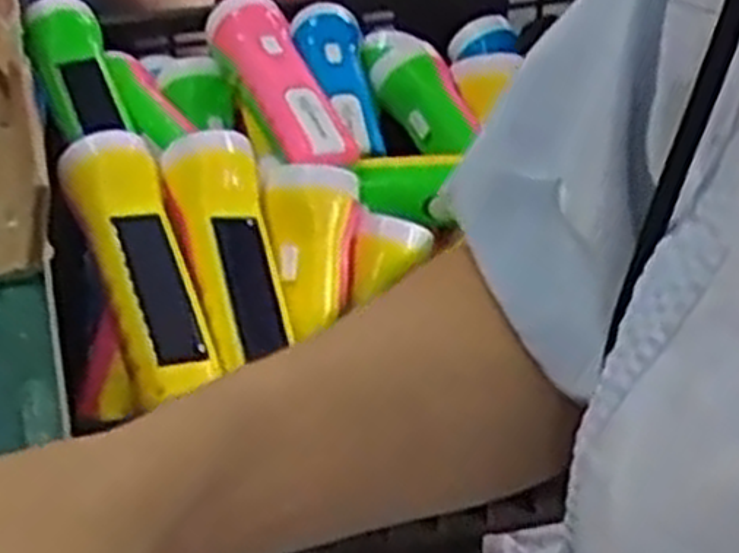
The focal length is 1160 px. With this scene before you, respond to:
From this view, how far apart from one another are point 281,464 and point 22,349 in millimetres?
213

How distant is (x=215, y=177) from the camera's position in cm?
62.5

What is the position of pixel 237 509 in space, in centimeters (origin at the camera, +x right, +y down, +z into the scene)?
(-3.3, 5.8, 29.5)

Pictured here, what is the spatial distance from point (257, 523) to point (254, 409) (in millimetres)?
31

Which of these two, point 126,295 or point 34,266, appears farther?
point 126,295

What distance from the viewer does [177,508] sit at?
10.94 inches

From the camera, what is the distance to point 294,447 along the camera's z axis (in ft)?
1.03

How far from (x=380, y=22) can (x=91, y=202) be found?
322 millimetres

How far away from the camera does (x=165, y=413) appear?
305 mm

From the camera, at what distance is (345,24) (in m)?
0.84

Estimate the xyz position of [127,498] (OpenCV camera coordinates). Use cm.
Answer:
(-5.6, 5.1, 27.4)

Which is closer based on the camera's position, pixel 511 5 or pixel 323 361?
pixel 323 361

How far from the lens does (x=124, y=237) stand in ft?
1.98

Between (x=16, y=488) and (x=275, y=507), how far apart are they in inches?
2.69

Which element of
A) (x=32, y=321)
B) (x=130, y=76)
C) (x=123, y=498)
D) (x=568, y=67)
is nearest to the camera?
(x=123, y=498)

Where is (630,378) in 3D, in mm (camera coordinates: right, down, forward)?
(63, 24, 280)

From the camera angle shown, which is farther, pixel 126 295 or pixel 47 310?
pixel 126 295

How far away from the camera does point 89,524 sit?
10.48 inches

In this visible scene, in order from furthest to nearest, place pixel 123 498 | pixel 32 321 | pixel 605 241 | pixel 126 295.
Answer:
pixel 126 295
pixel 32 321
pixel 605 241
pixel 123 498

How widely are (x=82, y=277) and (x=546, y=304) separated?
37.4 centimetres

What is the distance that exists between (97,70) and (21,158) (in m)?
0.19

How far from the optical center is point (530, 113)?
0.38 metres

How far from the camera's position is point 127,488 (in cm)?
27.7
